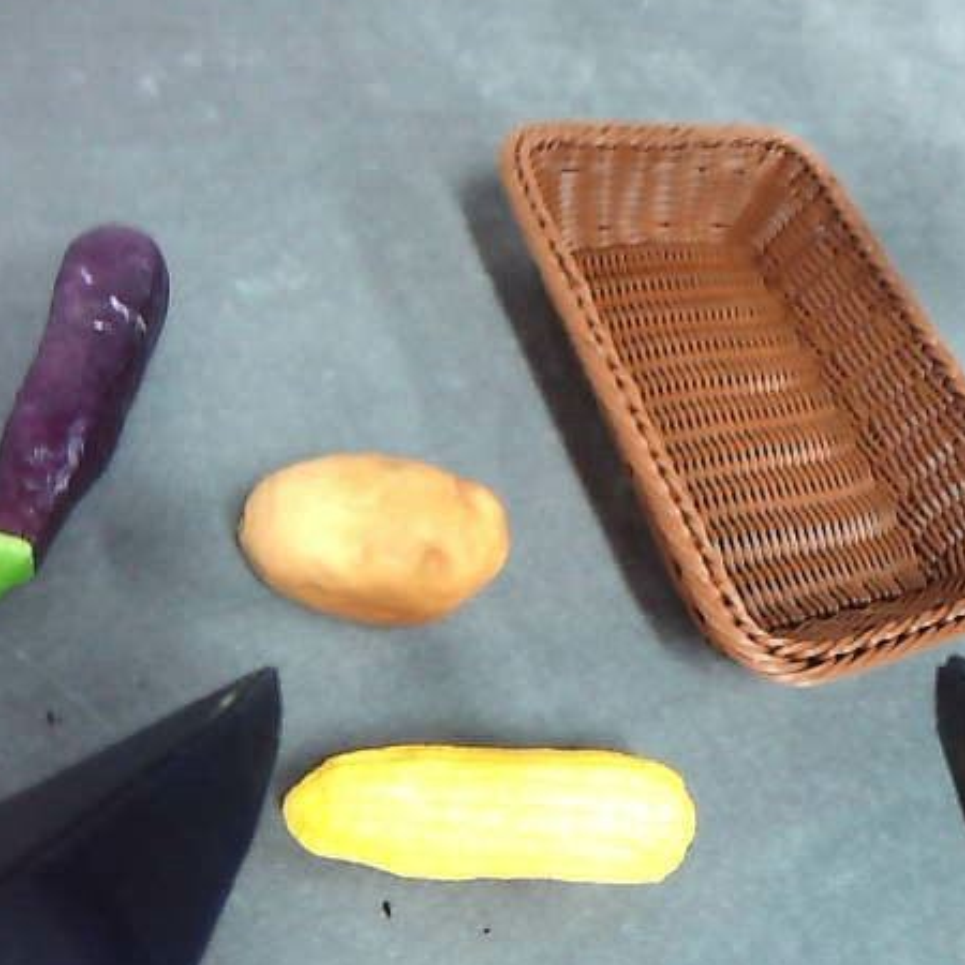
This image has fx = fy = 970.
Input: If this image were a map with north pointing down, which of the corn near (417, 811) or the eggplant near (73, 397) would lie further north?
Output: the corn
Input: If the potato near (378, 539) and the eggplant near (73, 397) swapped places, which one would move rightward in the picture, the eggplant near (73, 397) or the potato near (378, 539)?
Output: the eggplant
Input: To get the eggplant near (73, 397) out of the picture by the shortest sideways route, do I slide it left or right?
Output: left
